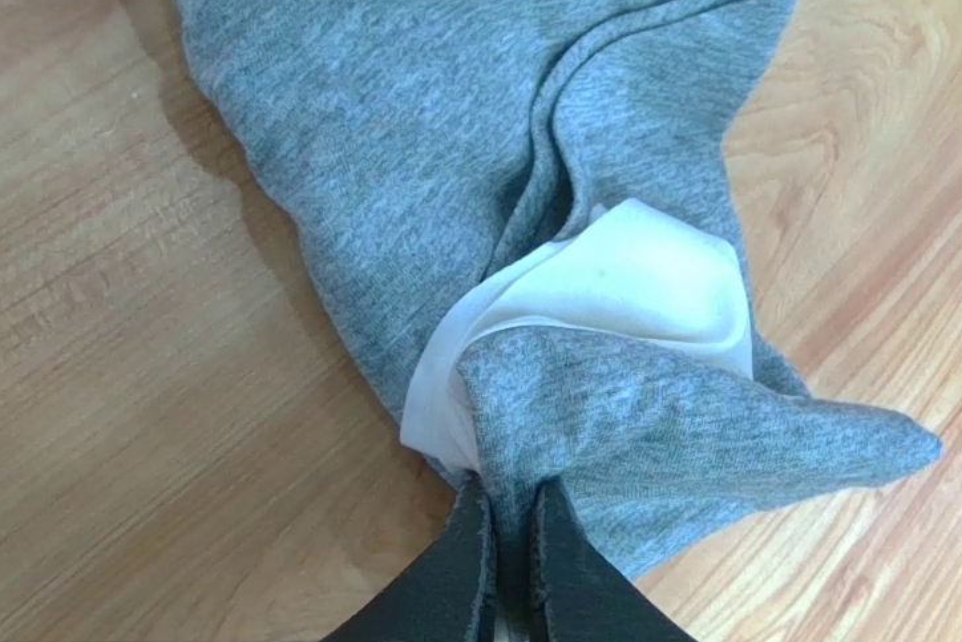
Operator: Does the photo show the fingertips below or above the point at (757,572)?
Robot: above
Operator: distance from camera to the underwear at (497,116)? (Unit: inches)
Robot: 5.4 inches
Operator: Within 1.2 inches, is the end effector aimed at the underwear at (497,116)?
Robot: nope
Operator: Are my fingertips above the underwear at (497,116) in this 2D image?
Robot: nope
